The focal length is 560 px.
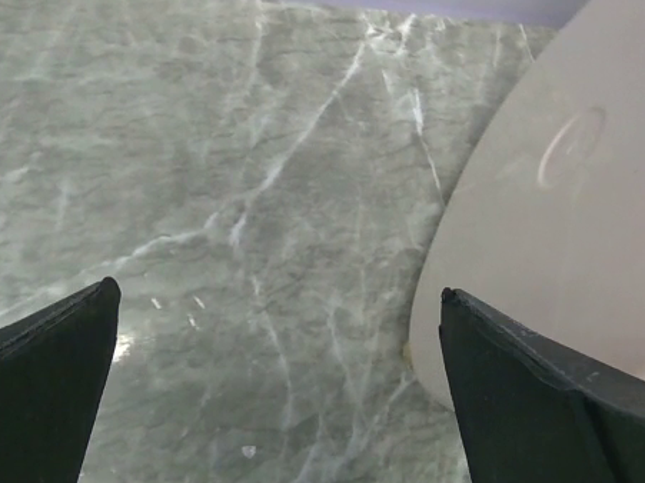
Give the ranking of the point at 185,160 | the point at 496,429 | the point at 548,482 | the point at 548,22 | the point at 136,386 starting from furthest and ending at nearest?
the point at 548,22
the point at 185,160
the point at 136,386
the point at 496,429
the point at 548,482

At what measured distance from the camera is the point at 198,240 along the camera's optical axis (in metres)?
0.312

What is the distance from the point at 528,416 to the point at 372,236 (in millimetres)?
250

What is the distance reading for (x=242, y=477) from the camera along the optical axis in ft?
0.964

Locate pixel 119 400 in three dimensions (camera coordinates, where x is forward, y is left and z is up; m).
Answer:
(0.284, 0.105, -0.082)

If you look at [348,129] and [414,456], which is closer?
[414,456]

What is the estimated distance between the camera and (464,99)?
0.381m

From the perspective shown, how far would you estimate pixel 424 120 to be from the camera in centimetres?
36.8

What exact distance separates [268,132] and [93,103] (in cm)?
10.1

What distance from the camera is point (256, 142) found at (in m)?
0.334

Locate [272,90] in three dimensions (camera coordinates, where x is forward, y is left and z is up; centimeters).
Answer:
(34.3, 3.1, 9.3)

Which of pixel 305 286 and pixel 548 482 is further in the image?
pixel 305 286

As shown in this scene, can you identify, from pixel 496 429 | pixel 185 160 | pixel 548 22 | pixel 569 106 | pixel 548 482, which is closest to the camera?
pixel 548 482

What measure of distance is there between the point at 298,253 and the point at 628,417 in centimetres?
26.5

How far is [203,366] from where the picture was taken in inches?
11.79

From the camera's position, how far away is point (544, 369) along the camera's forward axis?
0.091m

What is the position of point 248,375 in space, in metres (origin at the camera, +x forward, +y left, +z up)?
(0.305, 0.041, -0.073)

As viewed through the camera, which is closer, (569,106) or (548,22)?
(569,106)

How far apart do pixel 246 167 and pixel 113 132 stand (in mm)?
78

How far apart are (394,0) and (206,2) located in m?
0.128

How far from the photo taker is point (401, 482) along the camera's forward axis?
31.6cm

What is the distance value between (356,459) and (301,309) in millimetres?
88

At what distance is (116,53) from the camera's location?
0.321m
